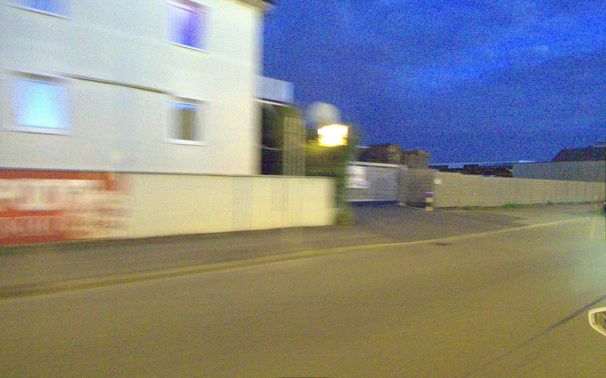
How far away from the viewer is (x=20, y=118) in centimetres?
799

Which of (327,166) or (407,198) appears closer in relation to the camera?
(327,166)

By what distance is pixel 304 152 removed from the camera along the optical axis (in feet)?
40.9

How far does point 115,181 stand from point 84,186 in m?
0.58

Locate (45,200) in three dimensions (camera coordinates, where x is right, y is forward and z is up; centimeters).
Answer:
(-522, 625, -17)

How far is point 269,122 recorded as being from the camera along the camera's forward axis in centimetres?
1221

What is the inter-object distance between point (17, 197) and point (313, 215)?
7091 millimetres

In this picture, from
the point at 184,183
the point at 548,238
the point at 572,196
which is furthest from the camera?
the point at 572,196

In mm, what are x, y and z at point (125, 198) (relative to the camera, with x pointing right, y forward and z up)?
(-4069, 7047, -155)

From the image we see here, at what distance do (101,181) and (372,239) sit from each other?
22.5 ft

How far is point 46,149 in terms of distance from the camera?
26.5 ft

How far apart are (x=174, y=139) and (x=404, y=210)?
11447mm

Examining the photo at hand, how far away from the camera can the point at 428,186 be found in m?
17.4

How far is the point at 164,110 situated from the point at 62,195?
161 inches

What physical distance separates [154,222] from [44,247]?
204 cm

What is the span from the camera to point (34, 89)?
8.24 m

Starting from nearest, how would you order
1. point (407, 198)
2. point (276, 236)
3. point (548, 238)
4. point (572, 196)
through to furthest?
point (276, 236) → point (548, 238) → point (407, 198) → point (572, 196)

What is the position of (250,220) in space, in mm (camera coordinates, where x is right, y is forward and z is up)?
(-1557, 8805, -796)

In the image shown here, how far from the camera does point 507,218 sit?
49.9ft

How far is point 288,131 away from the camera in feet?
37.7

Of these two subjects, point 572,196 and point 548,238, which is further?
point 572,196

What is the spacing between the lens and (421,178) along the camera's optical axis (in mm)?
17650

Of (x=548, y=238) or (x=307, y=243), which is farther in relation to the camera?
(x=548, y=238)
